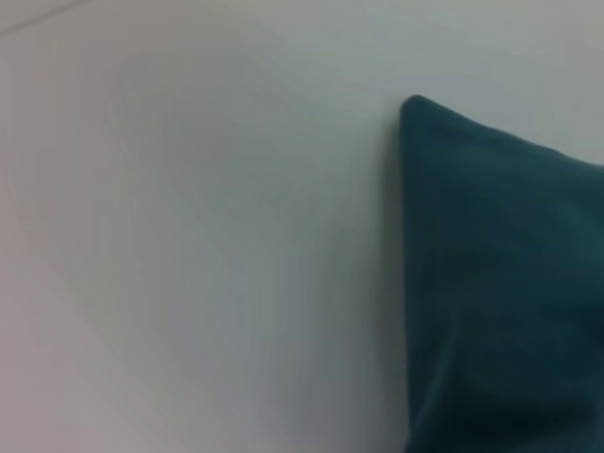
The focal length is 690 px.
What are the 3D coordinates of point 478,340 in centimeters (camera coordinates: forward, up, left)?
(25.8, -4.3, -6.6)

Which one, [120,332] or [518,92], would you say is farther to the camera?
[518,92]

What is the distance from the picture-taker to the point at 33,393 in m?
0.232

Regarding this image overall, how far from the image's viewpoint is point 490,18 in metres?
0.391

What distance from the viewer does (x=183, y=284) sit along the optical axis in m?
0.264

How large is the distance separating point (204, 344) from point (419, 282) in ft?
0.296

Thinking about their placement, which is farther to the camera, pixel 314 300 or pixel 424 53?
pixel 424 53

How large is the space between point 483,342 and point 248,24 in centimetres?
19.7

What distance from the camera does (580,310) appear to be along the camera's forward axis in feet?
0.889

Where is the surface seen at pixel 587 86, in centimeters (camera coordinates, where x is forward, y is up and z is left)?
(37.5, 7.5, -15.4)

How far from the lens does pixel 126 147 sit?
0.295 m

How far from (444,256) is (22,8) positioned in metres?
0.224

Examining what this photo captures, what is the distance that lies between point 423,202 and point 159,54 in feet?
0.464

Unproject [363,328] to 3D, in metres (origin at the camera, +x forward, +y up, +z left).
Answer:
(0.268, -0.040, -0.024)

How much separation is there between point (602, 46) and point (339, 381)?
26.5 cm

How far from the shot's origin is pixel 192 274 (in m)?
0.267

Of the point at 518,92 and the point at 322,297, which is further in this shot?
the point at 518,92

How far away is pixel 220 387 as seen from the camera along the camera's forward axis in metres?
0.245

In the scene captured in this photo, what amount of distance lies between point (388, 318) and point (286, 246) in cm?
5.1

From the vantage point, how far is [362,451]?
242 mm

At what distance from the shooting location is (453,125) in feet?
1.084
